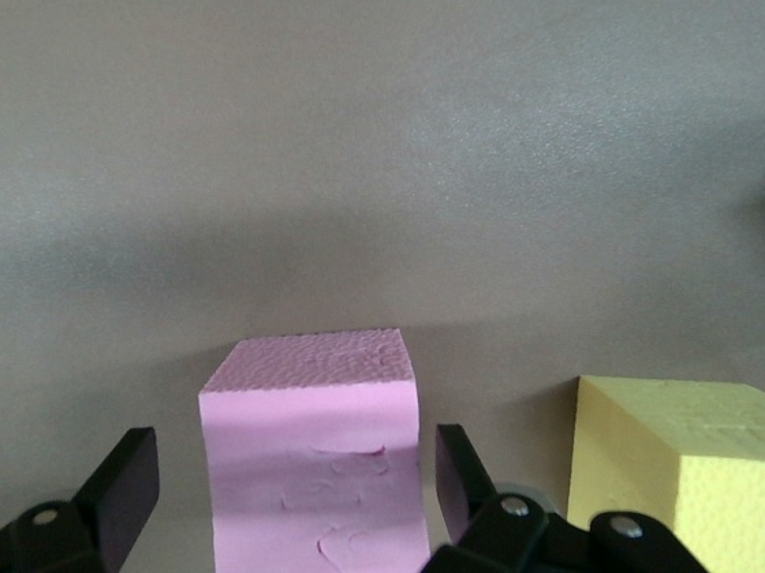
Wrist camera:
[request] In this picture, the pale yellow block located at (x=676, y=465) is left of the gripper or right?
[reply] right
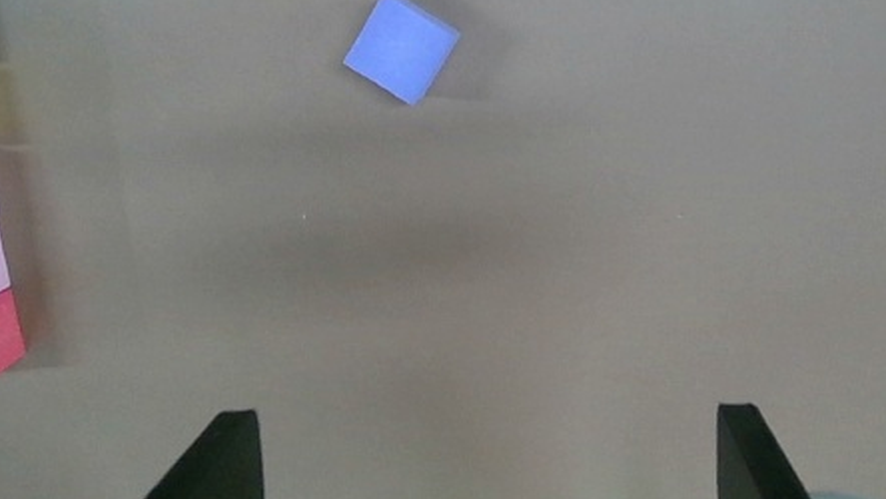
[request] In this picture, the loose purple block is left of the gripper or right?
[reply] left
